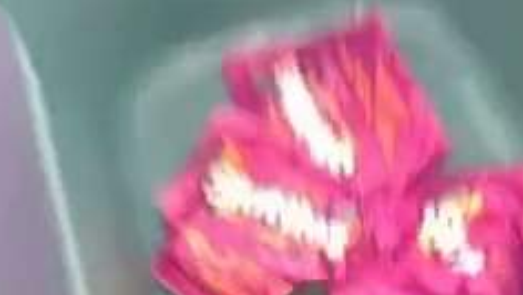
Question: Wider than 1 inch? I mean the magenta-pink packet seen at [331, 89].
Answer: yes

Question: what is distance of the magenta-pink packet seen at [331, 89] to the camera
Roughly is fine. Spell it out.
Answer: twelve inches

